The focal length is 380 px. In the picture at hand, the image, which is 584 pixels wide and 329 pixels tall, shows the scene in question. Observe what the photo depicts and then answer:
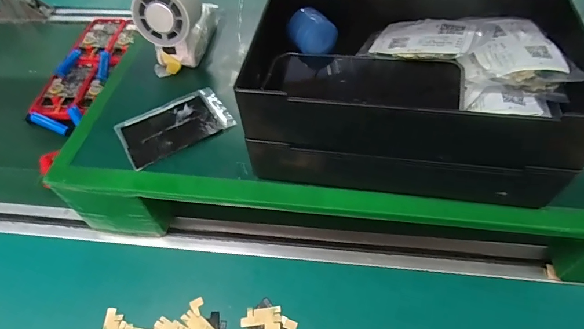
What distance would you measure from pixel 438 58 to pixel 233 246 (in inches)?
11.21

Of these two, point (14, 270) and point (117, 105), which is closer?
point (117, 105)

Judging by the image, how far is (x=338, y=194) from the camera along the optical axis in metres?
0.338

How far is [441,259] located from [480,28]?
0.235m

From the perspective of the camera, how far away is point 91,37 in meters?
0.658

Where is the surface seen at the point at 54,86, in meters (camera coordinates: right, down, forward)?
(-0.358, -0.117, 0.565)

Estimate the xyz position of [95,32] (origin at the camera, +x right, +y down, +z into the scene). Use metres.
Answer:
(-0.348, -0.233, 0.663)

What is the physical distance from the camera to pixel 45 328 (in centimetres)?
81.0

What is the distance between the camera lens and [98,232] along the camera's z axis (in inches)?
17.41

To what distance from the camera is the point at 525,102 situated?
0.928ft

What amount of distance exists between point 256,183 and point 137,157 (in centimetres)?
12.6

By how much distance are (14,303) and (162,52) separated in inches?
26.43

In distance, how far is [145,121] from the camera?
399 millimetres

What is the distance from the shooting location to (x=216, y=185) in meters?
0.349

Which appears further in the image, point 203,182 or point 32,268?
point 32,268

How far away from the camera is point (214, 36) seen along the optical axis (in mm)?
497

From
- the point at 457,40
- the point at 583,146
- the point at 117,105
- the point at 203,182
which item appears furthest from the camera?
the point at 117,105

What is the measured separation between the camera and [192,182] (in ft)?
1.149

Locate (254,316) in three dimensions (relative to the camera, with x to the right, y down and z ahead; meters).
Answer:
(-0.039, 0.154, 0.381)

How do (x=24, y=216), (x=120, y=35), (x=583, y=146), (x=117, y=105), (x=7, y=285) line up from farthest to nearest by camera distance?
(x=7, y=285)
(x=120, y=35)
(x=24, y=216)
(x=117, y=105)
(x=583, y=146)

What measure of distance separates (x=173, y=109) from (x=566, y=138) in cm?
35.9

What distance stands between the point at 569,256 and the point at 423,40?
26.0cm

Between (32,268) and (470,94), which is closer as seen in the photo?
(470,94)
